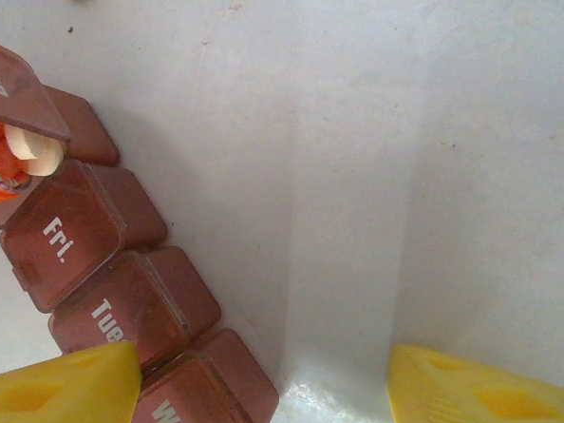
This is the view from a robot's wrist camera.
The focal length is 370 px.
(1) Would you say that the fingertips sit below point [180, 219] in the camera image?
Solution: Yes.
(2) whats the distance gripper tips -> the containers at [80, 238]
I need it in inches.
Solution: 2.2 in.
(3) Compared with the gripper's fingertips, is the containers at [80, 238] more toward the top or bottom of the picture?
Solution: Top.
